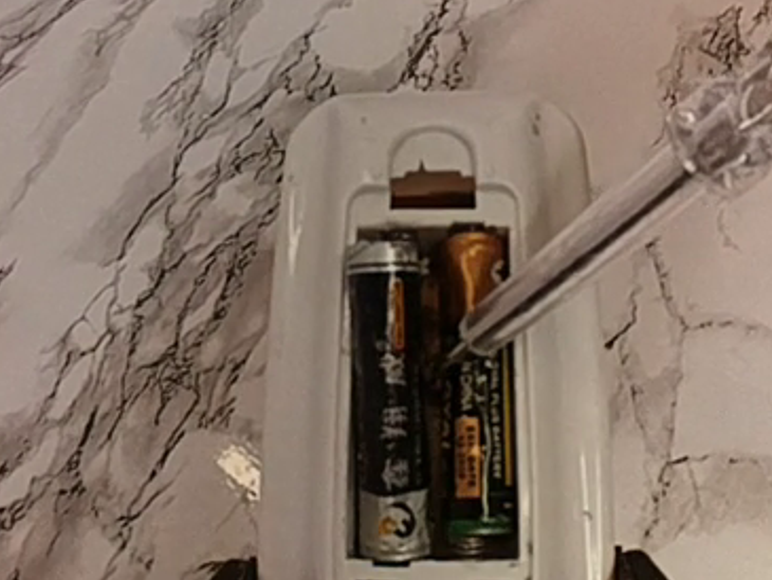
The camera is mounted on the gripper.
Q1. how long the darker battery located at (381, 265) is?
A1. 4.4cm

